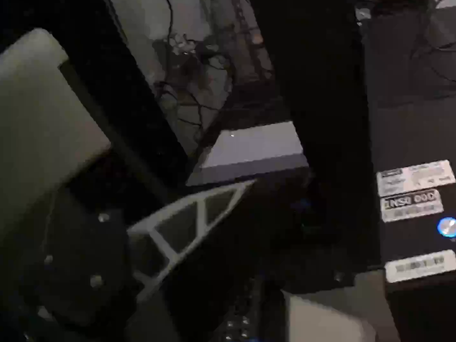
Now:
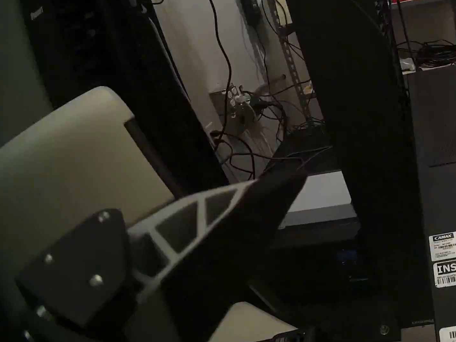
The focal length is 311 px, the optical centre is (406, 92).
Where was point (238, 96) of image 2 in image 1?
[182, 44]
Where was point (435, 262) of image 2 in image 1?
[383, 198]
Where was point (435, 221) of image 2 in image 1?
[383, 159]
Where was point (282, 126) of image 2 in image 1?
[231, 77]
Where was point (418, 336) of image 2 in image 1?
[371, 279]
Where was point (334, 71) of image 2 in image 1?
[281, 9]
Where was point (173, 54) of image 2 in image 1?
out of view
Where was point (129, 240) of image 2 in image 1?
on the gripper
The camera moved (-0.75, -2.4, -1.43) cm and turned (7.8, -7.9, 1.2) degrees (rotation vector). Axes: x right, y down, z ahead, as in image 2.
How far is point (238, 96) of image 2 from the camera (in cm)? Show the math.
Same point in image 1: (182, 44)
Lens distortion: too large to triangulate
Depth by eye ~ 137.9 cm
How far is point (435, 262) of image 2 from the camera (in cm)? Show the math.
Same point in image 1: (383, 198)
Lens distortion: too large to triangulate
Depth by eye ~ 26.9 cm
